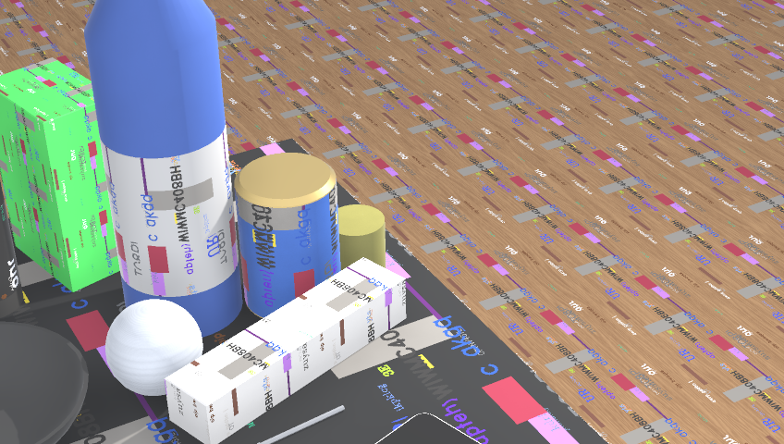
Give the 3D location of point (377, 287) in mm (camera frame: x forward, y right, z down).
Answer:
(1017, -10, 47)

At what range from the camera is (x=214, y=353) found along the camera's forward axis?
0.955m

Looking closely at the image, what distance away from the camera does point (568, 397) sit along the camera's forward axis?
1899 millimetres

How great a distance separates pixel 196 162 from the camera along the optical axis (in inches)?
37.73

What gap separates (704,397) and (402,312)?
0.964m

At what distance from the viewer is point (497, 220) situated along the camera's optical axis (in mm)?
2276

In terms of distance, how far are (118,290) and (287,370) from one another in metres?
0.194

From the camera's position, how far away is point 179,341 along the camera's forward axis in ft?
3.098

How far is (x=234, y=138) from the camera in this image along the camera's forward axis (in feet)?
8.284

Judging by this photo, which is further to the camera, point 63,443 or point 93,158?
point 93,158

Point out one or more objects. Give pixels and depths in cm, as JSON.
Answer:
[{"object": "box", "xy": [55, 173], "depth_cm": 102.8}, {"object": "can", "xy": [286, 228], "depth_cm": 99.3}]

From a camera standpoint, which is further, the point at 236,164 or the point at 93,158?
the point at 236,164

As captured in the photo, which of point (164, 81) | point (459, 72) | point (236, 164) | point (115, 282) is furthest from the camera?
point (459, 72)

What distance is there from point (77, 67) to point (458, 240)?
0.976m

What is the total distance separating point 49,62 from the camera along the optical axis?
1.085 metres

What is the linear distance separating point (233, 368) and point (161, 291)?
0.101 metres

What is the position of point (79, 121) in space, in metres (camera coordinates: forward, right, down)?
(1.023, -0.229, -0.073)

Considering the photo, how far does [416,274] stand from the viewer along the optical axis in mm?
1096
